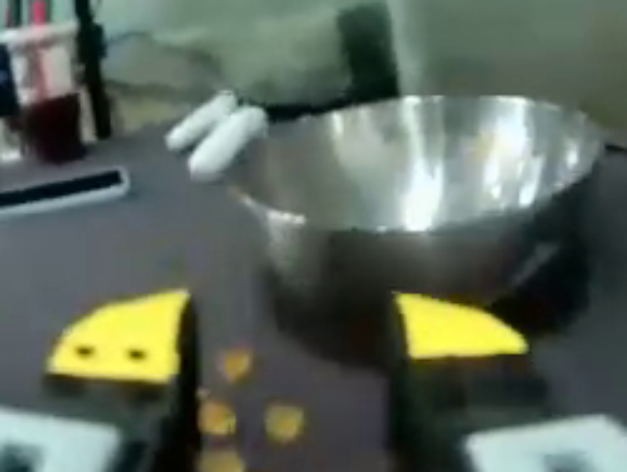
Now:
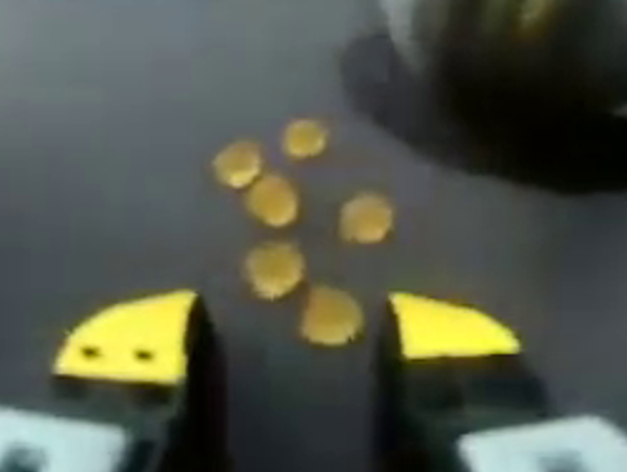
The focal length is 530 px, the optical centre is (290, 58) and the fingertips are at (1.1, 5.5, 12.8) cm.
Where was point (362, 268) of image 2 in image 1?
[285, 464]
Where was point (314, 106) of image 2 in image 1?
[241, 328]
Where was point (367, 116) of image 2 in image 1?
[288, 329]
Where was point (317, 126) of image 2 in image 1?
[241, 352]
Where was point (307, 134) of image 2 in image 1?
[238, 354]
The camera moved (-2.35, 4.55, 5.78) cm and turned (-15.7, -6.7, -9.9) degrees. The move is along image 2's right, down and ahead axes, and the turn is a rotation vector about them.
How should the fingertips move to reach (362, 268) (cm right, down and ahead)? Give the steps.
In image 1: (285, 464)
Lens distortion: too large to triangulate
Depth by eye ≈ 14.3 cm
Right of the camera ≈ 2.1 cm
Down from the camera ≈ 6.0 cm
Offset = (right, down, depth) − fingertips = (2.1, 6.0, 14.3) − (1.1, 5.5, 12.8) = (1.0, 0.5, 1.5) cm
Between the fingers? no
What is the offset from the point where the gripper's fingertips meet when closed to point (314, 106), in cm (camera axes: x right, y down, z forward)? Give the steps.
In image 1: (241, 328)
Lens distortion: too large to triangulate
Depth by eye ≈ 23.7 cm
Right of the camera = (x − centre x) × depth ÷ focal length = (314 − 290) × 23.7 ÷ 530 = 1.1 cm
Down from the camera = (y − centre y) × depth ÷ focal length = (106 − 58) × 23.7 ÷ 530 = 2.1 cm
Offset = (right, down, depth) − fingertips = (1.1, 2.1, 23.7) − (1.1, 5.5, 12.8) = (0.0, -3.4, 10.9) cm
Between the fingers? no
